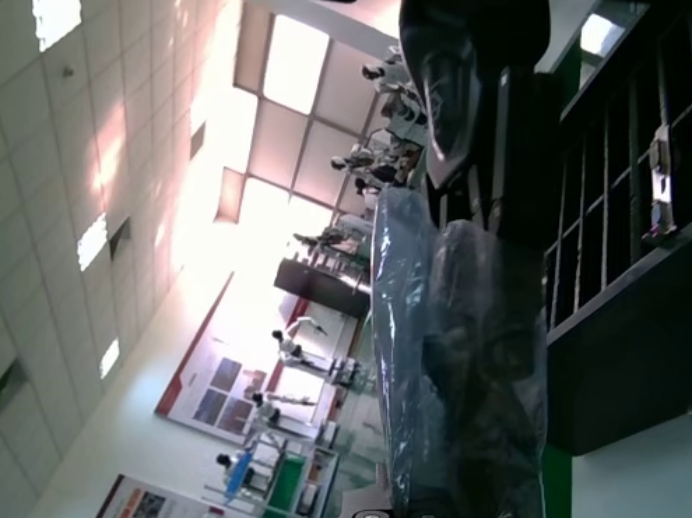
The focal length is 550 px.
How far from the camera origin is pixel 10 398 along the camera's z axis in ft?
18.080

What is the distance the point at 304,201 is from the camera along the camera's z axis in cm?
916.5

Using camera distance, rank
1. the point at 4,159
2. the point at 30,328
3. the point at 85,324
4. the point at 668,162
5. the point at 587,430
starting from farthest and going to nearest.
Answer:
the point at 85,324, the point at 30,328, the point at 4,159, the point at 587,430, the point at 668,162

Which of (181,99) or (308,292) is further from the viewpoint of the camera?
(308,292)

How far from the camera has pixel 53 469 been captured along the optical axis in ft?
22.840

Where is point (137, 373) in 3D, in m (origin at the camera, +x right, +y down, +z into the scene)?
(-2.976, 1.648, 7.920)

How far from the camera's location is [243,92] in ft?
27.490

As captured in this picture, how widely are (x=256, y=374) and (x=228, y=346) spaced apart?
2.049ft

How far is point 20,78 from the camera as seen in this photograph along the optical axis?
13.937 ft

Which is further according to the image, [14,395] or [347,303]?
[347,303]

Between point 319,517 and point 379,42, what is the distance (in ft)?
18.397

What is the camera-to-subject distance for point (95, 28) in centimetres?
492.8

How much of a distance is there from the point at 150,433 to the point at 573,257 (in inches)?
308.97

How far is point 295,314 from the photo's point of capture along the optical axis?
869.7cm

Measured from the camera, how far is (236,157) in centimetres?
903.0

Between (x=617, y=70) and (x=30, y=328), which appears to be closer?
(x=617, y=70)

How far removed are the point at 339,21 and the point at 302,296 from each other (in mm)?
4005

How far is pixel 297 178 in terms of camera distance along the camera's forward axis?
8.998 m

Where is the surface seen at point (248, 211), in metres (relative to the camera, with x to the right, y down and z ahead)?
(-1.644, -0.796, 9.427)

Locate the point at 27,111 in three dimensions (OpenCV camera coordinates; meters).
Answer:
(-2.488, -1.155, 4.424)

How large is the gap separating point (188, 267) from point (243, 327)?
147.9 cm

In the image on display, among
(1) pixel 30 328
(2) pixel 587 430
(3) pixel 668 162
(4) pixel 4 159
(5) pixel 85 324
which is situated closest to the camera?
(3) pixel 668 162

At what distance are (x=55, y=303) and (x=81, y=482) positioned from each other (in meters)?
2.680
